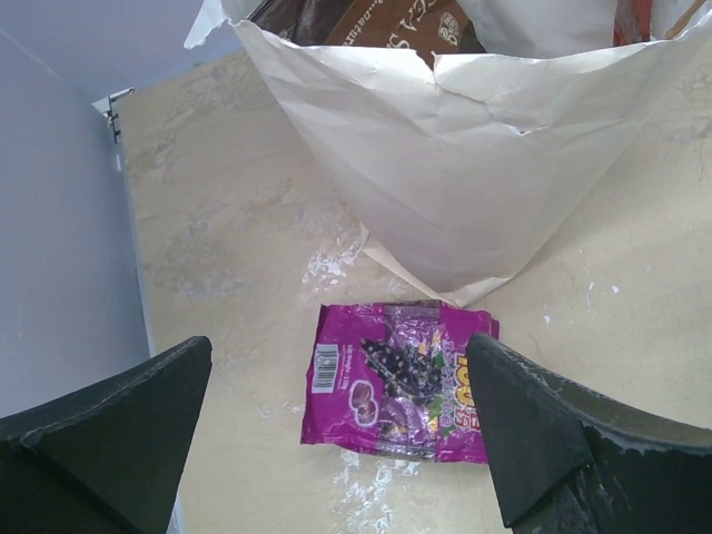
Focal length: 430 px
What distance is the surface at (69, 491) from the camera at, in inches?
Around 2.9 inches.
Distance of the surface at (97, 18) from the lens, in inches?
Around 20.2 inches.
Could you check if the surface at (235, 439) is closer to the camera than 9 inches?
No.
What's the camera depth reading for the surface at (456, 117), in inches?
Around 8.3 inches.
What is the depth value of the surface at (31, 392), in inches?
Around 14.5 inches.
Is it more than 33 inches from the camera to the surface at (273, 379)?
No.
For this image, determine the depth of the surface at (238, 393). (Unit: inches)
Around 18.0 inches.
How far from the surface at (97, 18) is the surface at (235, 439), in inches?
Around 20.4 inches.
